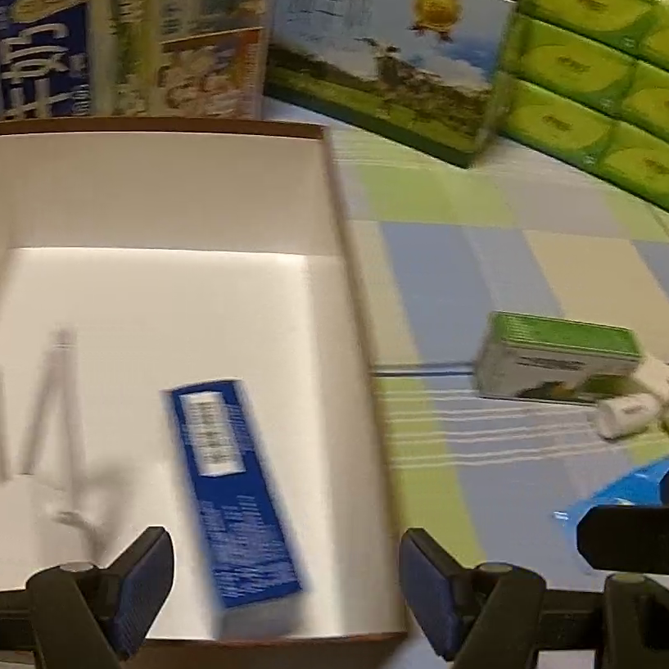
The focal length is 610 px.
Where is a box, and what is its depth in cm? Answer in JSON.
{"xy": [119, 17], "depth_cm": 42.4}
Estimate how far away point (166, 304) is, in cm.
43.0
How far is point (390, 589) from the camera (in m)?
0.206
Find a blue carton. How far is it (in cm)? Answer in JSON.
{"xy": [246, 545], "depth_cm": 25.3}
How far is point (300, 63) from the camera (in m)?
0.614
